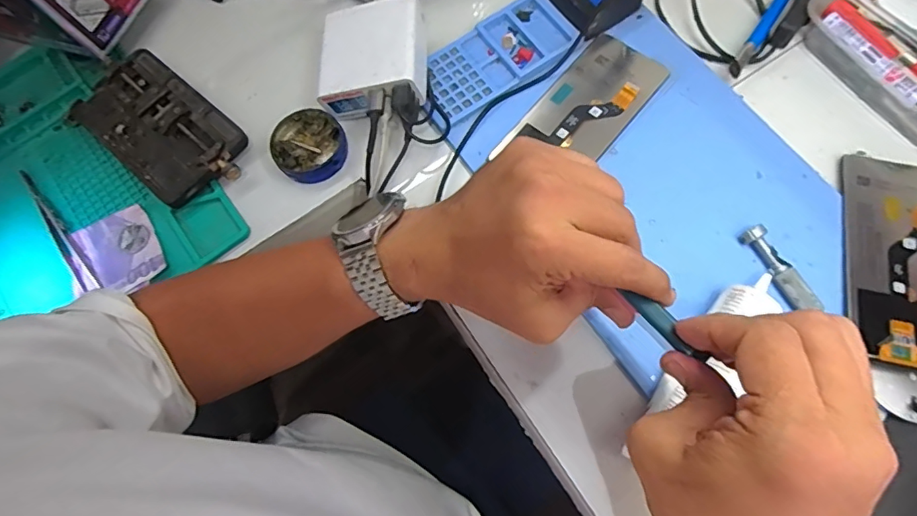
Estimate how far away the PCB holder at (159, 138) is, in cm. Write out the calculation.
Endpoints: (115, 67), (236, 175)
True size ≈ 14.0 cm
Size in pixels = √((236 - 115)² + (175 - 67)²) = 162 px
Focal length ≈ 510 px
Depth = focal length · true size / size in pixels = 510 · 14.0 / 162 = 44.1 cm
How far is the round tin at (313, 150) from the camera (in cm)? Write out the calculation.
Endpoints: (269, 145), (348, 145)
True size ≈ 6.8 cm
Size in pixels = 348 - 269 = 79 px
Depth = focal length · true size / size in pixels = 510 · 6.8 / 79 = 43.9 cm
